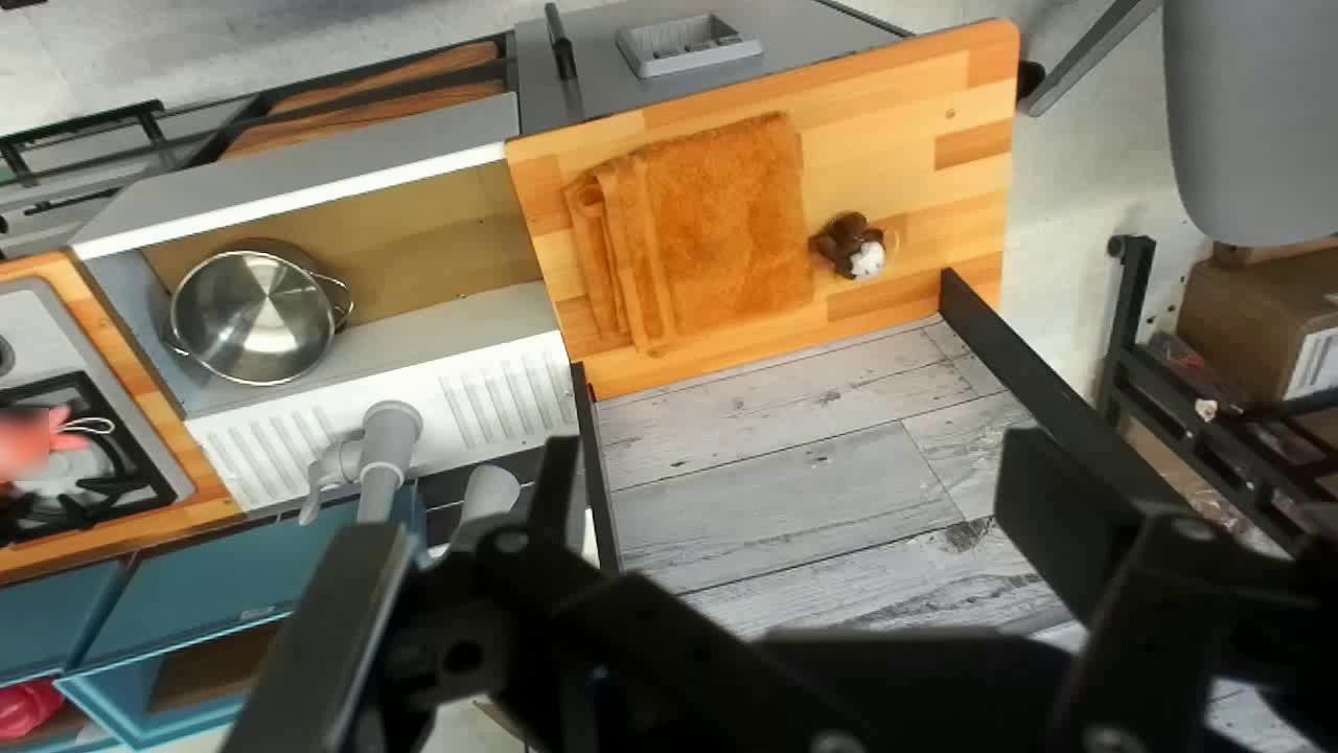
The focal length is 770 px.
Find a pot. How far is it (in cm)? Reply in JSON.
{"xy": [253, 316], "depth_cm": 65.8}
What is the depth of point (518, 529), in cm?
11.6
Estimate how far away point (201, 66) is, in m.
1.002
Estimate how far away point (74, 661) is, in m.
0.560
